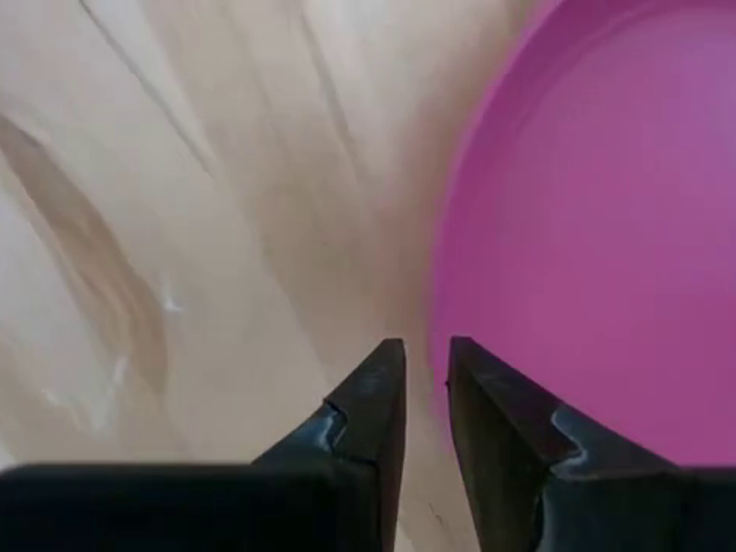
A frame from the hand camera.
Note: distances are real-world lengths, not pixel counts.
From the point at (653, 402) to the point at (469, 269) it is 8.0 cm.
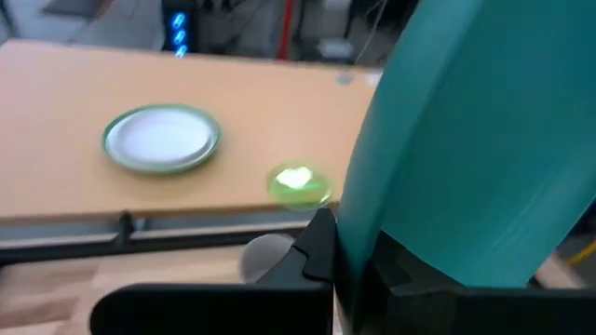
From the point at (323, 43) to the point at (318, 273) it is 336.4 cm.
